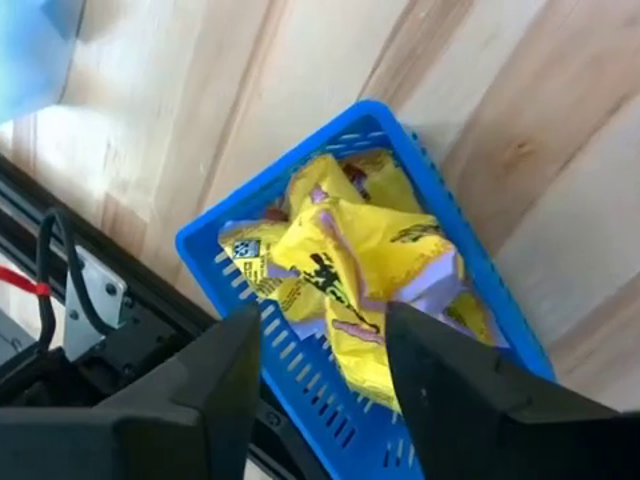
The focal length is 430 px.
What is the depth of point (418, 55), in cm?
17.0
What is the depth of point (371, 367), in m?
0.161
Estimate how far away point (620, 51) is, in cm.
14.1
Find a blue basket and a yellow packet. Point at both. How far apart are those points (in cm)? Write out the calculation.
Blue basket: pixel (354, 431), depth ≈ 21.7 cm
Yellow packet: pixel (250, 238), depth ≈ 19.0 cm
Gap across the image ≈ 10.9 cm
Depth gap = 21.7 − 19.0 = 2.7 cm
Straight-line distance = √(gap across the image² + depth gap²) = √(10.9² + 2.7²) = 11.2 cm
